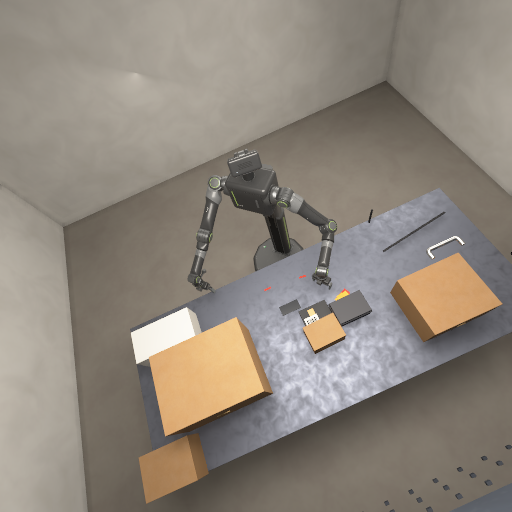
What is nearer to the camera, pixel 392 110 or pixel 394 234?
pixel 394 234

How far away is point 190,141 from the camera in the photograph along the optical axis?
3765mm

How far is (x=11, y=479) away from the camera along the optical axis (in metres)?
2.13

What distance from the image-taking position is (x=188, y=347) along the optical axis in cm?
171.3

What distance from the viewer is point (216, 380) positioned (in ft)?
5.27

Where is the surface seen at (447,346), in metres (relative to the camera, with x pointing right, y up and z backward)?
(1.175, -0.555, -1.867)

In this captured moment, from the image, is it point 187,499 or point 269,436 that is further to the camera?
point 187,499

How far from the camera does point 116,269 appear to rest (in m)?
3.63

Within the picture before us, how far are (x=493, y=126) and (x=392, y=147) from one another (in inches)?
37.72

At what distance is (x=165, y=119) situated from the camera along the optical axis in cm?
341.4

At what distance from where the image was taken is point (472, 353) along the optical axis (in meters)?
2.54

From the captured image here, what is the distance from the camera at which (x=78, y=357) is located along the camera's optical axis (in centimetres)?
322.9

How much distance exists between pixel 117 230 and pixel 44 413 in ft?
6.94

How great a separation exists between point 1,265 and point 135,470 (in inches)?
87.93

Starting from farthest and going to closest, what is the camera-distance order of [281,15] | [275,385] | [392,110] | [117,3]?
[392,110] → [281,15] → [117,3] → [275,385]

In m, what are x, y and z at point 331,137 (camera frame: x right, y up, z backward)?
(0.961, 1.508, -3.873)

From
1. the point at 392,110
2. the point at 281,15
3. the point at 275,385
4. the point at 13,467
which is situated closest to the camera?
the point at 275,385

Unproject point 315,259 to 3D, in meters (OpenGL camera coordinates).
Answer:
(0.447, -0.026, -2.288)

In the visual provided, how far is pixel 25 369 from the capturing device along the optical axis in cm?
261.3

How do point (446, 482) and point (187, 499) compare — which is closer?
point (446, 482)

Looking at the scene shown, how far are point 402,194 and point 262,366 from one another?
251.5 centimetres

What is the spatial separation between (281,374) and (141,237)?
258.9 cm

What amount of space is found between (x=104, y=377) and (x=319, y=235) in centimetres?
266.1
